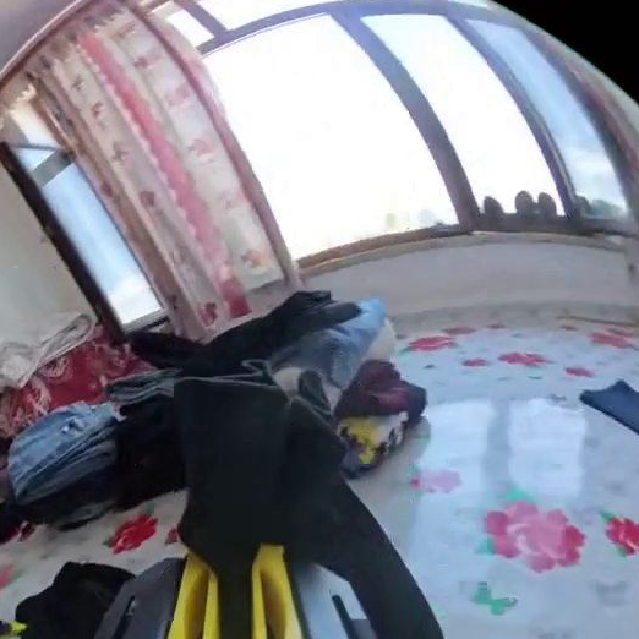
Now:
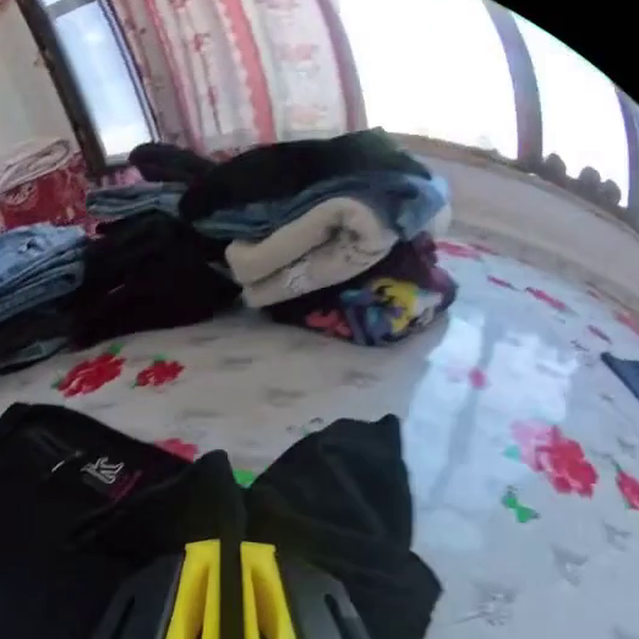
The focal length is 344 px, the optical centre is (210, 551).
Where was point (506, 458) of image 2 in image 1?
[478, 555]
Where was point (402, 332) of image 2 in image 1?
[372, 461]
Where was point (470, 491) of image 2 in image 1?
[441, 600]
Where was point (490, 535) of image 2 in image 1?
[457, 636]
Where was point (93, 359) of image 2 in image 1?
[133, 519]
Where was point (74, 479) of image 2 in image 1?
hidden
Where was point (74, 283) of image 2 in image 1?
[110, 458]
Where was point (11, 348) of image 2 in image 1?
[67, 509]
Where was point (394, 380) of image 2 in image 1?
[373, 507]
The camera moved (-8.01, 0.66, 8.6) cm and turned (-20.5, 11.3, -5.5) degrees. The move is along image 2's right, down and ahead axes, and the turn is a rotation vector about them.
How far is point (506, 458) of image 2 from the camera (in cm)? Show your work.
Same point in image 1: (478, 555)
Lens distortion: too large to triangulate
Depth by eye ≈ 29.3 cm
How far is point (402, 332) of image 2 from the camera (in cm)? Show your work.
Same point in image 1: (372, 461)
Lens distortion: too large to triangulate
Depth by eye ≈ 38.0 cm
